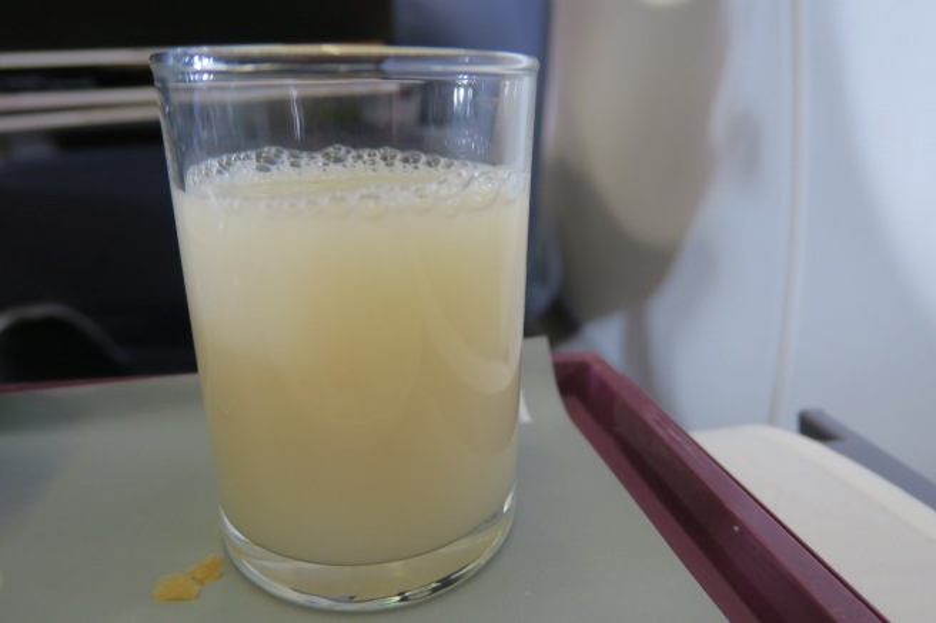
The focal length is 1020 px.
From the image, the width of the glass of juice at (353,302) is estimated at 55 millimetres.
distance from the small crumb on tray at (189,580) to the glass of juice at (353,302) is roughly 64 millimetres
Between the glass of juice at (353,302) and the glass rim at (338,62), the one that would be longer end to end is the glass of juice.
